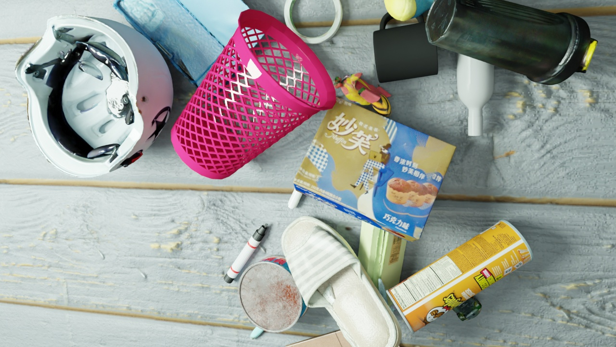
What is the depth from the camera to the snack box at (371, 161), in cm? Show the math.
Edges: (308, 148), (434, 201)
Physical span parallel to the image plane ≈ 21.3 cm
Apparent span = √((434 - 308)² + (201 - 148)²) = 137 px
Focal length ≈ 440 px
Distance = focal length · physical span / apparent span = 440 · 21.3 / 137 = 68.4 cm
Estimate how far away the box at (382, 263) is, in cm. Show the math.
Edges: (401, 238), (388, 304)
Physical span parallel to the image plane ≈ 11.4 cm
Apparent span = √((401 - 388)² + (304 - 238)²) = 67 px
Distance = focal length · physical span / apparent span = 440 · 11.4 / 67 = 74.9 cm
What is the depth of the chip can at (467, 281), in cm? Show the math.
Edges: (399, 313), (522, 236)
Physical span parallel to the image plane ≈ 22.7 cm
Apparent span = √((522 - 399)² + (313 - 236)²) = 145 px
Distance = focal length · physical span / apparent span = 440 · 22.7 / 145 = 68.9 cm
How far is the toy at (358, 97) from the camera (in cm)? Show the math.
Edges: (335, 77), (389, 115)
Physical span parallel to the image plane ≈ 10.3 cm
Apparent span = √((389 - 335)² + (115 - 77)²) = 66 px
Distance = focal length · physical span / apparent span = 440 · 10.3 / 66 = 68.7 cm
